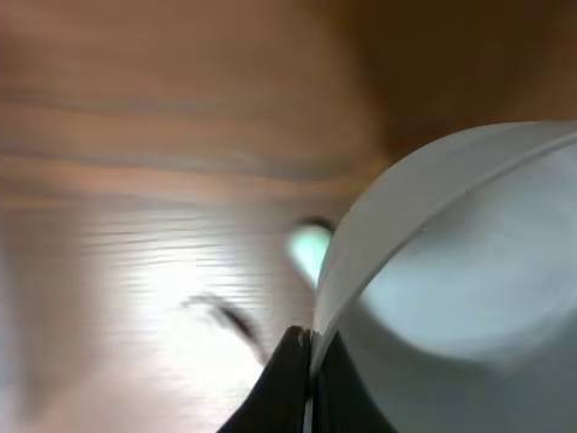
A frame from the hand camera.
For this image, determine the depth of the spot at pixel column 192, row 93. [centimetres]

19.2 centimetres.

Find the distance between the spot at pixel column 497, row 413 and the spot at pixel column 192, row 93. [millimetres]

187 millimetres.

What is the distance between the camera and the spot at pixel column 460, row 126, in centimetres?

19.8 centimetres.

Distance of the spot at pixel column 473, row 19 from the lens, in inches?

7.2 inches.

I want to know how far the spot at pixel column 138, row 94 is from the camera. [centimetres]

19.2 centimetres.

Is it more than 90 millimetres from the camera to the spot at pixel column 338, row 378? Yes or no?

No.

